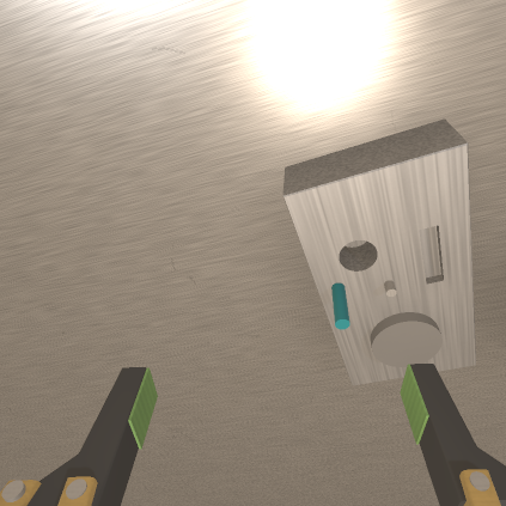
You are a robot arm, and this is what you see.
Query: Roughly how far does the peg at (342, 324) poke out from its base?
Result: Roughly 0.023 m.
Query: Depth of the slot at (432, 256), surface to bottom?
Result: Roughly 0.004 m.
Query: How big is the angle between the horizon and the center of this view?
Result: Roughly 54 degrees.
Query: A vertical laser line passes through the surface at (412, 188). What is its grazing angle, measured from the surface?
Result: Roughly 90 degrees.
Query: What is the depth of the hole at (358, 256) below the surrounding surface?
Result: Roughly 0.019 m.
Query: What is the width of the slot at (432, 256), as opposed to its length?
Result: Roughly 0.008 m.
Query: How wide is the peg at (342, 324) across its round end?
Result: Roughly 0.006 m.
